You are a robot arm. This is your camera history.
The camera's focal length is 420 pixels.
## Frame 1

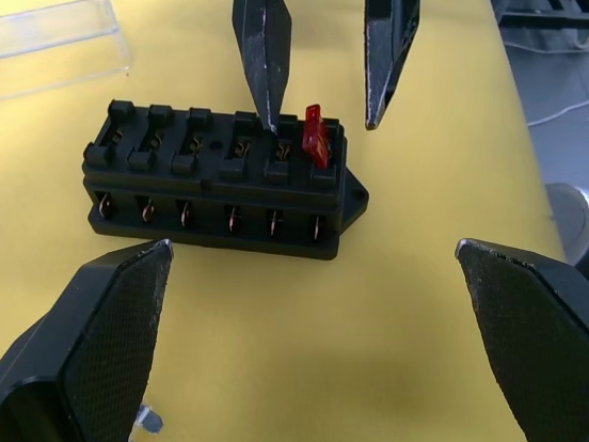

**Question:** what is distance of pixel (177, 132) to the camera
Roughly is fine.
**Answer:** 6 inches

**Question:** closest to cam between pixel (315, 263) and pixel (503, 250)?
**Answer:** Pixel (503, 250)

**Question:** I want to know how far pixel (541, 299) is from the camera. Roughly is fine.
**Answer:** 3 inches

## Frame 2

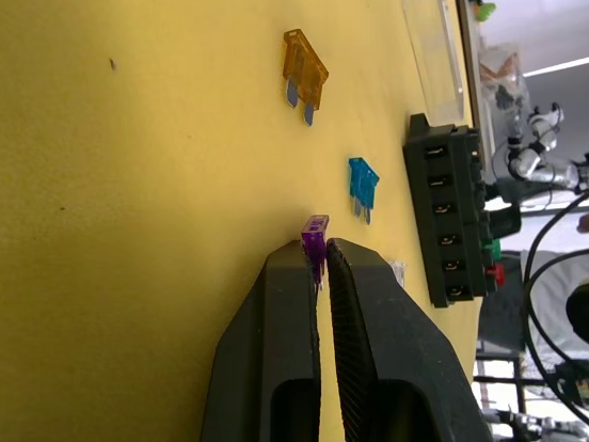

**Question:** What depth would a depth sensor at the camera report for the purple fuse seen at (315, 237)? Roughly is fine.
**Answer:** 4 inches

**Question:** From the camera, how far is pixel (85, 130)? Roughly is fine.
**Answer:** 2 inches

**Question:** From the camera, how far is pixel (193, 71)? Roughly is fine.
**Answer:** 3 inches

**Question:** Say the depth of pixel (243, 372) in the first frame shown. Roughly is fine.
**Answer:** 5 inches

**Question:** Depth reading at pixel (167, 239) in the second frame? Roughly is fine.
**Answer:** 3 inches

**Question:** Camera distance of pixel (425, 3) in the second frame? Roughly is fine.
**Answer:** 10 inches

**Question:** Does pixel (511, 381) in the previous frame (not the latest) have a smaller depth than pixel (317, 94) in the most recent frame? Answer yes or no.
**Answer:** Yes

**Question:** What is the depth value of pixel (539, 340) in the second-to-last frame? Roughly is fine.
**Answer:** 3 inches

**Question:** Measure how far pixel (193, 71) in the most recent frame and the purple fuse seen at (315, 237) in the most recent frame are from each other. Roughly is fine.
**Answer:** 2 inches

